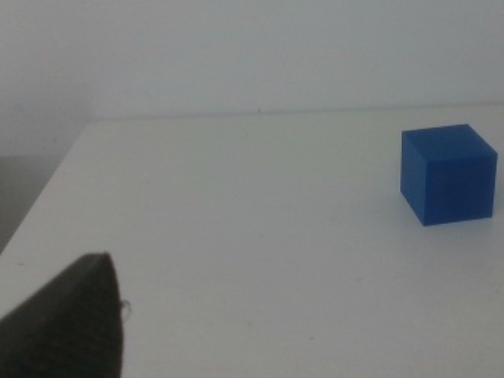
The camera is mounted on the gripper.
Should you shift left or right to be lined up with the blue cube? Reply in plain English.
Should be right.
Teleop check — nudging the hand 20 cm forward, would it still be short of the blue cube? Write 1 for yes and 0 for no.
1
